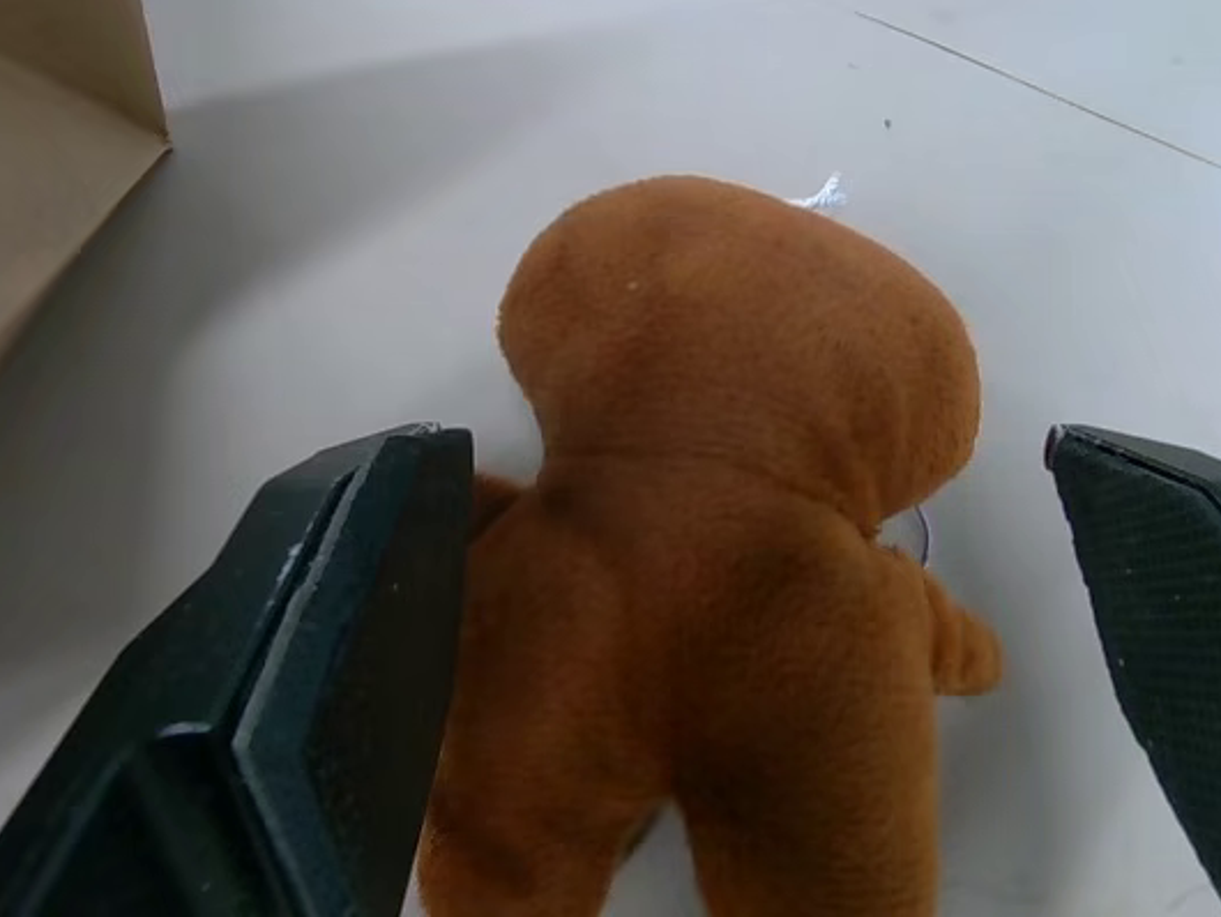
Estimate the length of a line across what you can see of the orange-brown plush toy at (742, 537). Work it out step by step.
Physical span ≈ 8.5 cm
Endpoints: (694, 868), (791, 203)
Span in pixels = √((791 - 694)² + (868 - 203)²) = 672 px
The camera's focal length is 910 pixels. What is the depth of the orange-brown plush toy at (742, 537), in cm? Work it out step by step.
Depth = focal length × physical span / span in pixels = 910 × 8.5 / 672 = 11.5 cm
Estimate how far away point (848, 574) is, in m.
0.10
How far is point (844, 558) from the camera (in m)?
0.10
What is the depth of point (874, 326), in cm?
11.6
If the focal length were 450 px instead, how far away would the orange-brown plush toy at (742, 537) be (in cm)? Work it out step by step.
Depth = focal length × physical span / span in pixels = 450 × 8.5 / 672 = 5.7 cm
